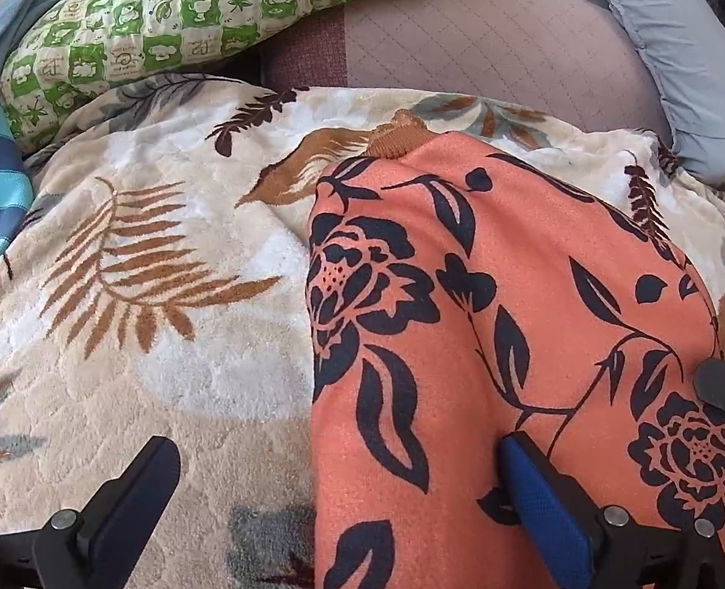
depth of the cream leaf-print blanket at (153, 388)
Answer in centimeters.
Roughly 14.2cm.

depth from camera for the spot at pixel (361, 391)
Answer in centimeters.
Depth: 8.7cm.

Let me know the depth of the orange garment at (489, 339). Answer in centimeters.
Estimated at 11.4cm.

For the mauve quilted cushion at (489, 40) and the spot at pixel (544, 514), whose distance to the camera is larger?
The mauve quilted cushion at (489, 40) is more distant.

Range to the spot at pixel (182, 347)? Answer in centimeters.
15.8cm or so.

How far away from the viewer does the spot at pixel (258, 569) sit? Answer in centimeters.
The camera is 10.0cm from the spot at pixel (258, 569).

how far is it the spot at pixel (99, 258) to the spot at pixel (544, 514)
Answer in centimeters.
I'd say 25.3cm.

